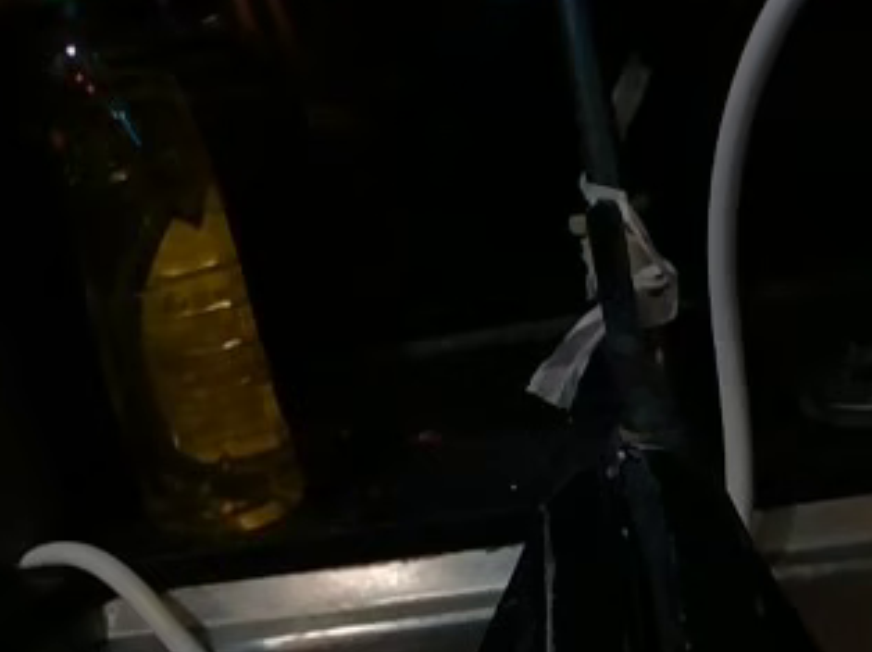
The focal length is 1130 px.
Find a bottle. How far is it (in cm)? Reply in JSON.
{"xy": [181, 348], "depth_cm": 50.8}
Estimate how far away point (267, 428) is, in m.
0.509
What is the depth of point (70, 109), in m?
0.474
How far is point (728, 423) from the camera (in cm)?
42.7
